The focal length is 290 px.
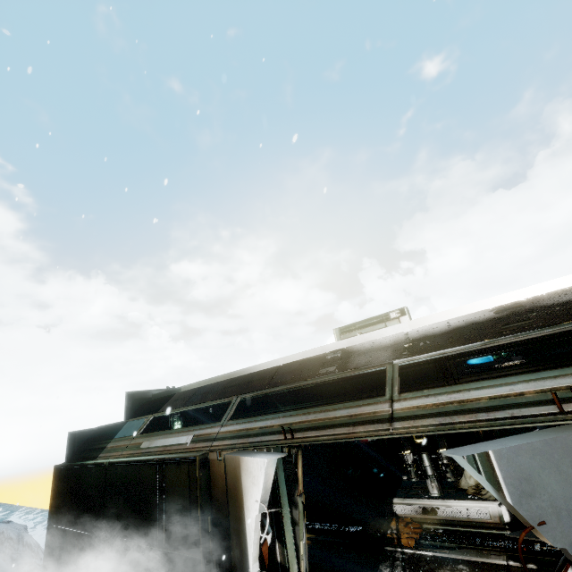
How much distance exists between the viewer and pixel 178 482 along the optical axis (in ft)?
17.7

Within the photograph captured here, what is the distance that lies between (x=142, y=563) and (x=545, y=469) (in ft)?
23.1

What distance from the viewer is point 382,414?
3.93m

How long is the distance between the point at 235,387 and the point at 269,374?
47.6 inches

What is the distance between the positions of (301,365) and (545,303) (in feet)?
16.5

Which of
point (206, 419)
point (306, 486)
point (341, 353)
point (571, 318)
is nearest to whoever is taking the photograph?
point (571, 318)

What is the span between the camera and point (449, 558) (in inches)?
249

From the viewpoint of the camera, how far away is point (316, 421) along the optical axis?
14.8 feet

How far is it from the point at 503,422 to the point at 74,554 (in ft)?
33.1

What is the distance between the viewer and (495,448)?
2.27 m

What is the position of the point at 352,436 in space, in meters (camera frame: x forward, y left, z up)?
(3.91, -0.91, -2.06)

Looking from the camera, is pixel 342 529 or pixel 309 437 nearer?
pixel 309 437

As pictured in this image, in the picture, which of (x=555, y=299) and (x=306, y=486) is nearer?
(x=555, y=299)

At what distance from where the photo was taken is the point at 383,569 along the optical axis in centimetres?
634

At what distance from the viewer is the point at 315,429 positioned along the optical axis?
438 cm

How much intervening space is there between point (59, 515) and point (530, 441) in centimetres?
1140

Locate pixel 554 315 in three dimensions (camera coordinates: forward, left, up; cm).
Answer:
(441, -415, -46)

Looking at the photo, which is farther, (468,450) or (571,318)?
(571,318)

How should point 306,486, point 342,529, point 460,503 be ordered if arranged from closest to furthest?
1. point 460,503
2. point 342,529
3. point 306,486

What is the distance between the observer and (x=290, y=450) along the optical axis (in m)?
4.47

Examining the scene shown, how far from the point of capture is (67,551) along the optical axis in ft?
24.2

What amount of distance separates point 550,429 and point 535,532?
867mm

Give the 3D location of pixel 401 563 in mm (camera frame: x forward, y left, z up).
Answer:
(6445, -2608, -6254)
